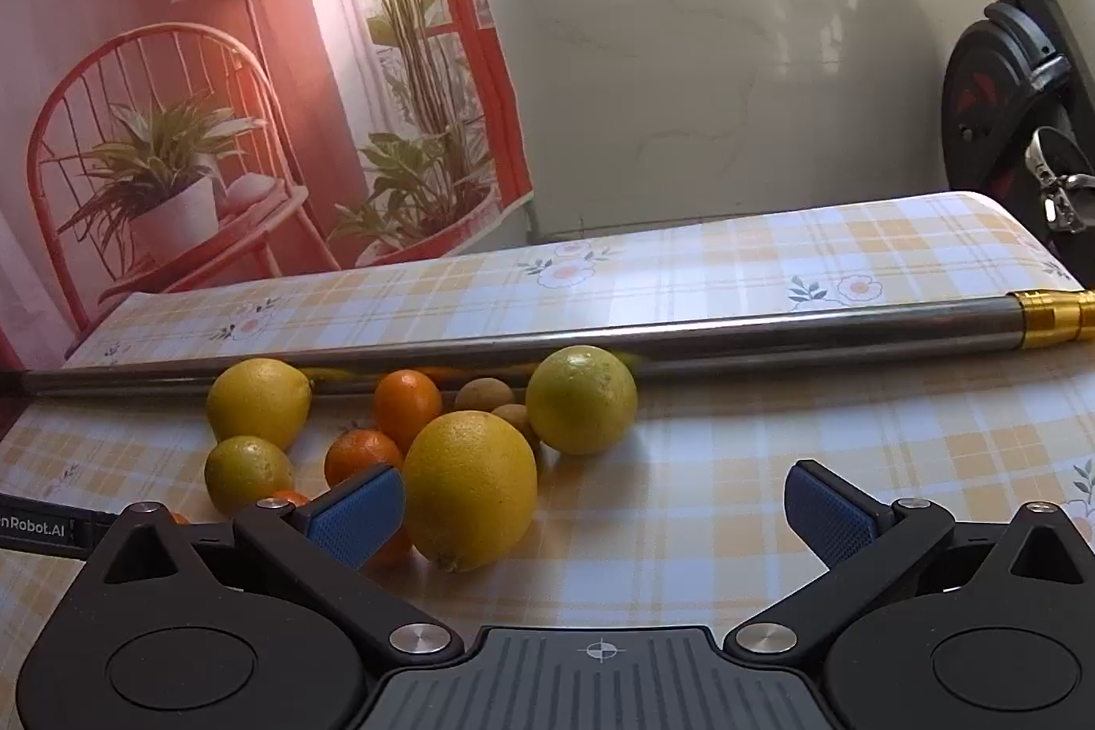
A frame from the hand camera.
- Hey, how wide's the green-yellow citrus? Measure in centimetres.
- 4.8 centimetres
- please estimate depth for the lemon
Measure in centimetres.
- 19.9 centimetres
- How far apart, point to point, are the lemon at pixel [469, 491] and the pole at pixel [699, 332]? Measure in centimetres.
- 13.1 centimetres
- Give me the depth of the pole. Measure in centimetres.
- 27.2 centimetres
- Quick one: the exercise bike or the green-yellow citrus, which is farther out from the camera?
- the exercise bike
